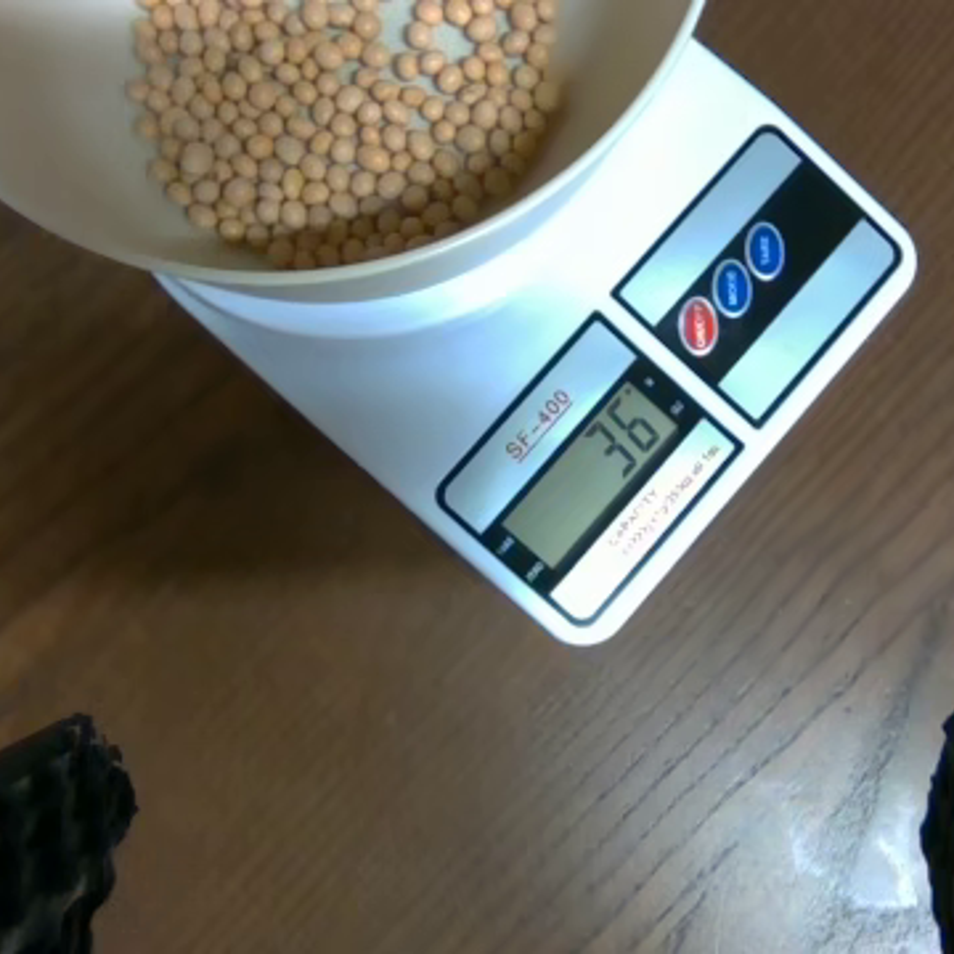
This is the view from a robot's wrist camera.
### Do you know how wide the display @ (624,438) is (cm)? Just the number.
1.9

